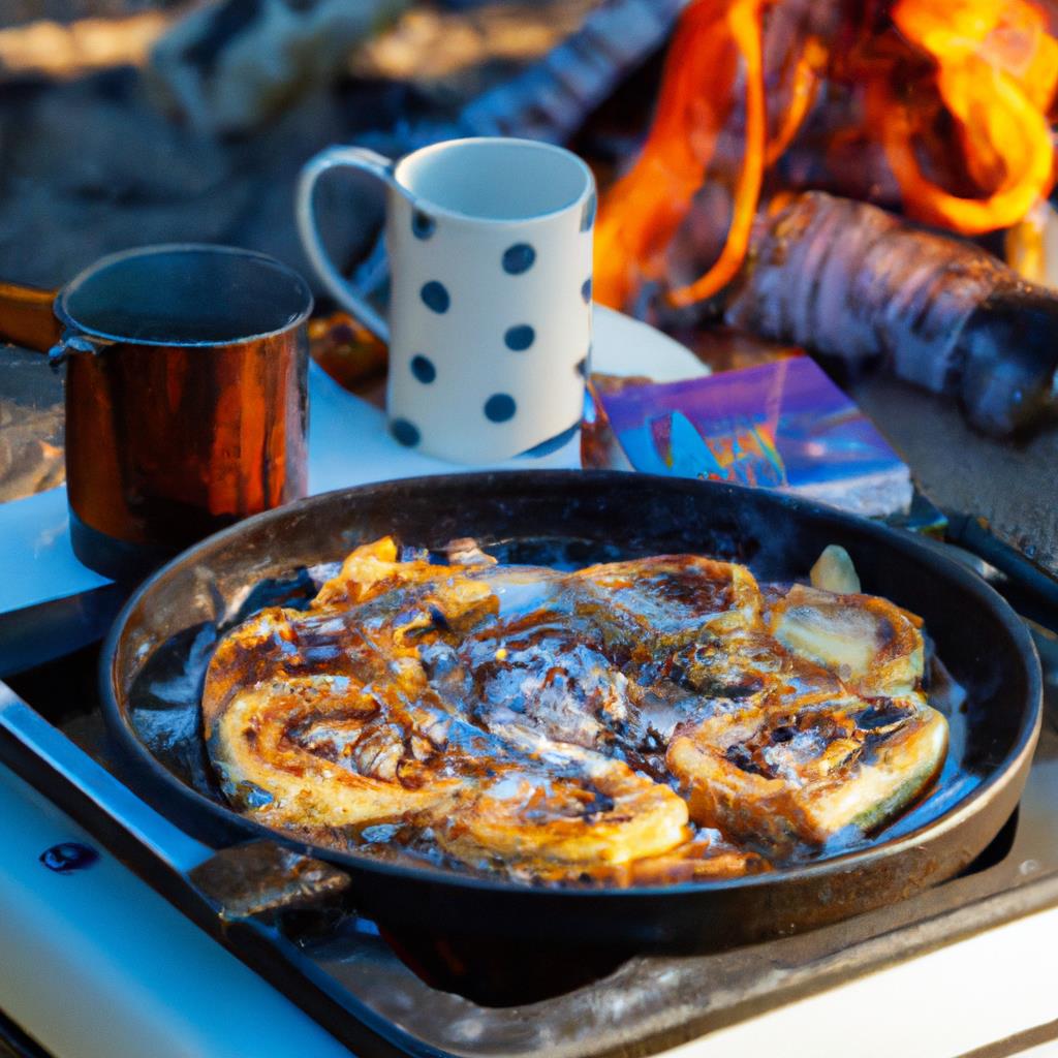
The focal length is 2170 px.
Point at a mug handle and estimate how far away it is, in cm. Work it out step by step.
Position in the image: (313, 229)
Edges: (333, 147), (368, 329)
Size in pixels = sqrt((368 - 333)**2 + (329 - 147)**2) = 185 px
Real size ~ 6.7 cm
Distance = focal length * real size / size in pixels = 2170 * 6.7 / 185 = 78.6 cm
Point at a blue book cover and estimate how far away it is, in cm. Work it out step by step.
Position in the image: (760, 435)
Edges: (600, 401), (905, 465)
Size in pixels = sqrt((905 - 600)**2 + (465 - 401)**2) = 312 px
Real size ~ 10.6 cm
Distance = focal length * real size / size in pixels = 2170 * 10.6 / 312 = 73.7 cm
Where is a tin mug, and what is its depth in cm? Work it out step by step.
Position in the image: (475, 293)
Edges: (449, 141), (507, 455)
Size in pixels = sqrt((507 - 449)**2 + (455 - 141)**2) = 319 px
Real size ~ 11.0 cm
Distance = focal length * real size / size in pixels = 2170 * 11.0 / 319 = 74.8 cm
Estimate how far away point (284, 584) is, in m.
0.646
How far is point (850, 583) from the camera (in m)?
0.634
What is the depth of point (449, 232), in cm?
71.7
